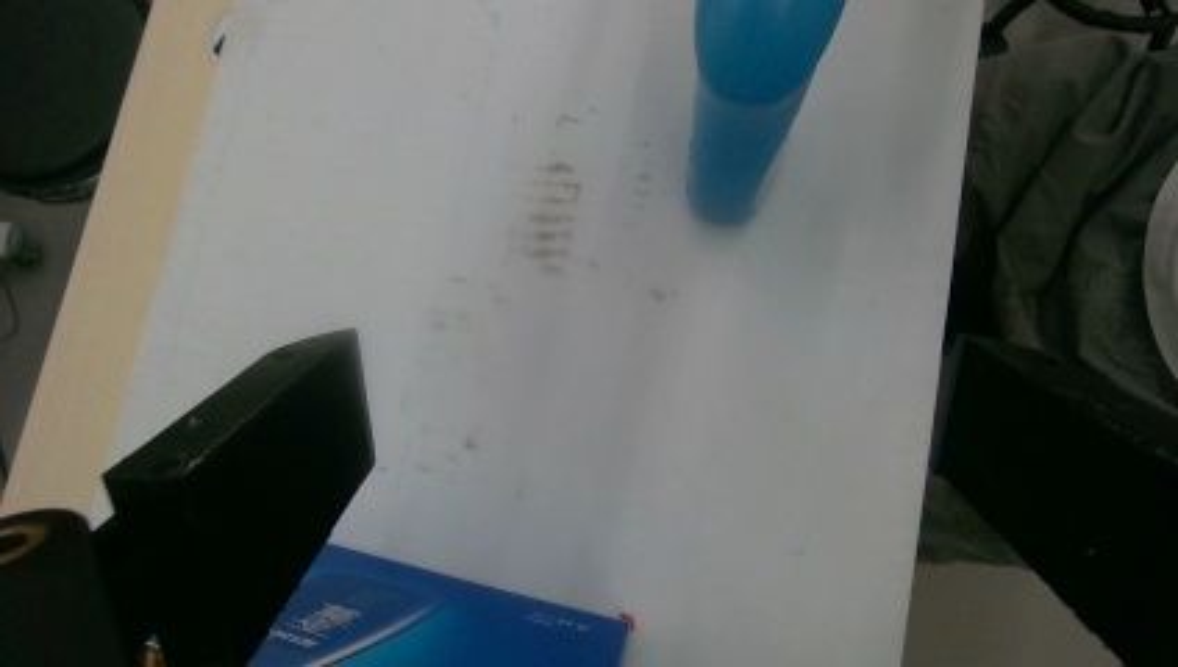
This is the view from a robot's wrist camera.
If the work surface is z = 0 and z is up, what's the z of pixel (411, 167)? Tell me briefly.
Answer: It's 0.0 inches up.
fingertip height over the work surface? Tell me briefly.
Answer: The drop is 9.6 inches.
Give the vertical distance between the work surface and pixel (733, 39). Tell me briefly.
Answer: Its height is 6.3 inches.
